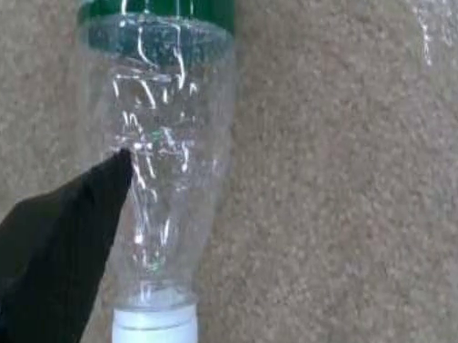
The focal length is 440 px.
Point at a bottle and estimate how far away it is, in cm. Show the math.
Position in the image: (158, 112)
Edges: (80, 108), (234, 109)
Size in pixels = √((234 - 80)² + (109 - 108)²) = 154 px
Actual size ≈ 5.6 cm
Depth = focal length × actual size / size in pixels = 440 × 5.6 / 154 = 16.0 cm
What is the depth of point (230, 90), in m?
0.175
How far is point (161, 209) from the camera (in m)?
0.163
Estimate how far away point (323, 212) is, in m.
0.204
